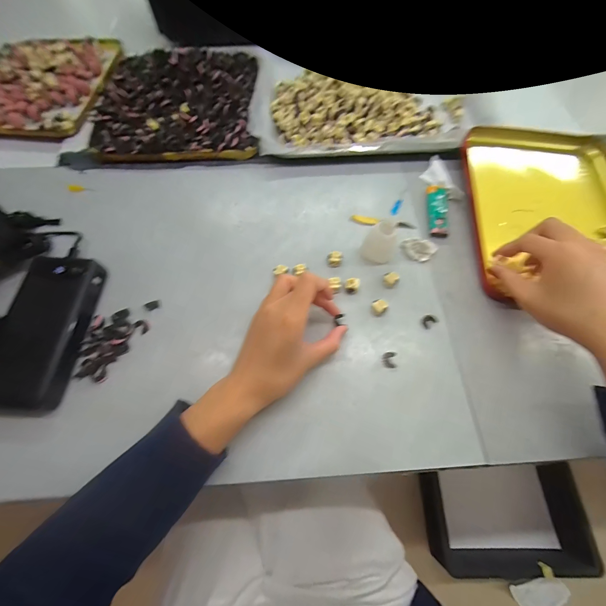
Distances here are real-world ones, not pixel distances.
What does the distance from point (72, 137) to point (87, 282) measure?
26.1 cm

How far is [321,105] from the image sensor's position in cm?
40.9

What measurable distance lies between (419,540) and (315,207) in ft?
3.243

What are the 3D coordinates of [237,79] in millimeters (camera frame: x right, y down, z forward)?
(-103, -352, 439)

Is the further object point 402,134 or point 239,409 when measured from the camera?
point 402,134

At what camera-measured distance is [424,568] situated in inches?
31.22

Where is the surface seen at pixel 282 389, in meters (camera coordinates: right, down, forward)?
(-0.018, 0.076, 0.244)

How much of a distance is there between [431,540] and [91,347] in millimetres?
1007

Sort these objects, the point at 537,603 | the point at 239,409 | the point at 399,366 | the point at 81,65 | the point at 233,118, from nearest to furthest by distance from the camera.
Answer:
the point at 239,409
the point at 399,366
the point at 233,118
the point at 81,65
the point at 537,603

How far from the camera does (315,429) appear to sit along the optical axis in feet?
0.863

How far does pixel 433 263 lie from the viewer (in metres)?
0.337

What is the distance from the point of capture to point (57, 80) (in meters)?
0.434

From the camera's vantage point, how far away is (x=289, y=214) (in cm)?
37.1

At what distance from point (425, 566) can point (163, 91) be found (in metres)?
1.275

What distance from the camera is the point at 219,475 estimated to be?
245 millimetres

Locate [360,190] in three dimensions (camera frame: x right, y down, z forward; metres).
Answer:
(0.077, -0.153, 0.378)

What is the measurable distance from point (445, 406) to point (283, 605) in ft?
0.914

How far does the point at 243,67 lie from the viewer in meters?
0.453

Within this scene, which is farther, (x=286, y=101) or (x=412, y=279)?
(x=286, y=101)

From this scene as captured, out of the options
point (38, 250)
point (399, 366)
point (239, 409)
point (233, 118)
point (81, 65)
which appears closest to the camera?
point (239, 409)

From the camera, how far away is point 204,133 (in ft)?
1.322

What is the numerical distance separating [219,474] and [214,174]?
0.366m

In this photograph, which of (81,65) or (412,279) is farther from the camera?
(81,65)
